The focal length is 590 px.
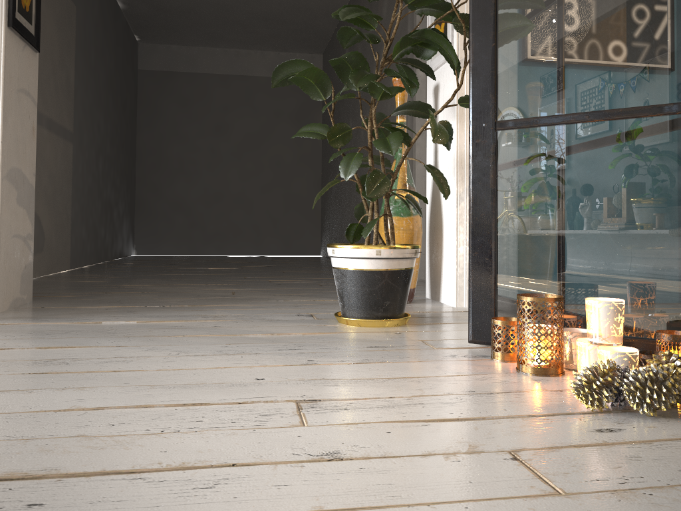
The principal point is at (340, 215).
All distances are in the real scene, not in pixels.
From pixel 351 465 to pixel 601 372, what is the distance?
544 millimetres

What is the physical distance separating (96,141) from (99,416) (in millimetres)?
5339

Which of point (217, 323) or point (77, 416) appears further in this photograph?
point (217, 323)

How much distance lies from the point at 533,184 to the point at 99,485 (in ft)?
4.35

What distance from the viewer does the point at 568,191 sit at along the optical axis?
162 centimetres

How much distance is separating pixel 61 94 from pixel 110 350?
145 inches

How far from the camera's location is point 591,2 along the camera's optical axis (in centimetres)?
161

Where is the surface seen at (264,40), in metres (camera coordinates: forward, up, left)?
(8.18, 2.42, 1.06)

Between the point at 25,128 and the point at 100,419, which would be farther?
the point at 25,128

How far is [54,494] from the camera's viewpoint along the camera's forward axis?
2.47 ft

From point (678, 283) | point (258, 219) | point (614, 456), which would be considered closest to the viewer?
point (614, 456)

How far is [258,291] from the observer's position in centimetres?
336

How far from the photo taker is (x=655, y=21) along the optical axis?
4.98ft

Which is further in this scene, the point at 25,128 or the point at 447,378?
the point at 25,128

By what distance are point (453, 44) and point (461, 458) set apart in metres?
2.25

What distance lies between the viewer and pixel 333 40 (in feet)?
25.6

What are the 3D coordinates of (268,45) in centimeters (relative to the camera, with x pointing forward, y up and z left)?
(838, 242, 103)

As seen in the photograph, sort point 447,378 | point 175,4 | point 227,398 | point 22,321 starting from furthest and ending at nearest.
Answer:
point 175,4 → point 22,321 → point 447,378 → point 227,398

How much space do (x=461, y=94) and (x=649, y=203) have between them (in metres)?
1.37

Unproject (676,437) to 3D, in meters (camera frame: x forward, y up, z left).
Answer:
(0.98, -0.37, -0.56)

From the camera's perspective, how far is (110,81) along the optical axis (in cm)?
653

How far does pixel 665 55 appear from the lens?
1502 mm

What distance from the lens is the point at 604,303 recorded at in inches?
49.6
